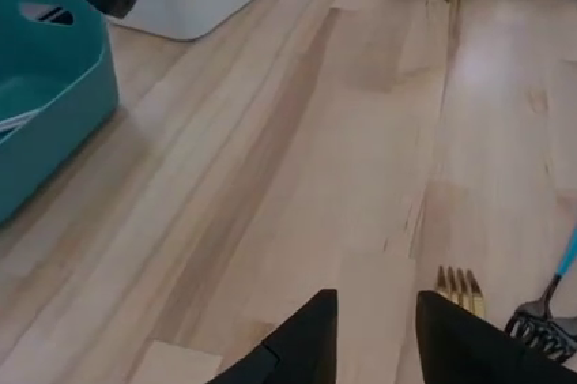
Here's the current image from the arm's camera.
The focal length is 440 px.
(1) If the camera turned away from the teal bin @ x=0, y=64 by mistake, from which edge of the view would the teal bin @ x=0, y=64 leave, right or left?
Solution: left
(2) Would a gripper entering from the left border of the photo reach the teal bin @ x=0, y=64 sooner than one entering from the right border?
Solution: yes
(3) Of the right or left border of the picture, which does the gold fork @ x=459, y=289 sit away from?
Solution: left
